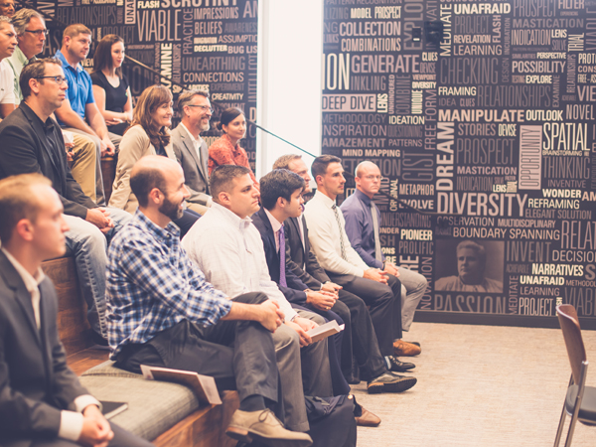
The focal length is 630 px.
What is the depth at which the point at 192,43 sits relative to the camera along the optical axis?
6011 millimetres

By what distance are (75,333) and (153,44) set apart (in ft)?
12.5

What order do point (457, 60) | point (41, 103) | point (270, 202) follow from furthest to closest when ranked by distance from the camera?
point (457, 60) > point (270, 202) > point (41, 103)

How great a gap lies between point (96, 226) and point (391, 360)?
7.31 ft

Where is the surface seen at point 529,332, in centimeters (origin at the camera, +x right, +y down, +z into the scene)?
(203, 95, 554)

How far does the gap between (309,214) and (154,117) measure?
1213 millimetres

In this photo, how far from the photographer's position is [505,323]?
5.77m

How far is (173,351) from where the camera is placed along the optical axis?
236 cm

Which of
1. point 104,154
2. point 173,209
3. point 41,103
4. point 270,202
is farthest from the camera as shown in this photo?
point 104,154

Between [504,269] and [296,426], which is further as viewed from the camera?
[504,269]

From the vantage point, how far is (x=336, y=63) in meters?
5.88

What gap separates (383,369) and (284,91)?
313 cm

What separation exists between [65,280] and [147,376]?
89cm

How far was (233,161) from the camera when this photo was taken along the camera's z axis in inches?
186

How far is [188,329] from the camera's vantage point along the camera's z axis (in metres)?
2.42

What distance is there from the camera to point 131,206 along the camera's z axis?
3903mm

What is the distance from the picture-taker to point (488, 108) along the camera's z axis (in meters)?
5.71

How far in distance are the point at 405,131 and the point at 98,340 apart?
368 cm

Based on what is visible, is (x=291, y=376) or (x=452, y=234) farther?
(x=452, y=234)

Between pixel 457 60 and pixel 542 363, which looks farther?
pixel 457 60

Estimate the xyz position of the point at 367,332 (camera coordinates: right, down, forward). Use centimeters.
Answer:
(42, 67, 386)

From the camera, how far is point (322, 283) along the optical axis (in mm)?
4005

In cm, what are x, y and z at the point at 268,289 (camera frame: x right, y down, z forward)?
(-15, 33, 317)
